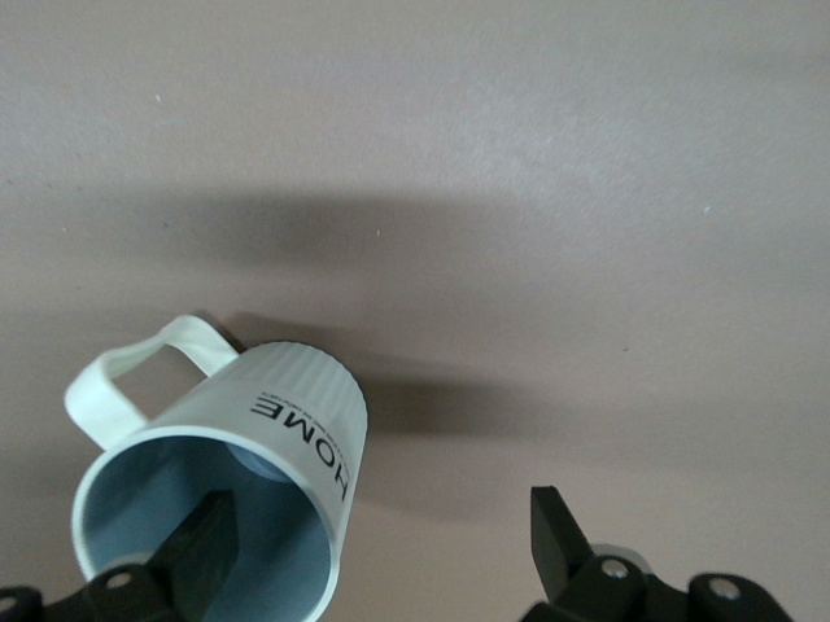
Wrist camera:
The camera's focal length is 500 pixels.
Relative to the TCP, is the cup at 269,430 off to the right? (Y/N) N
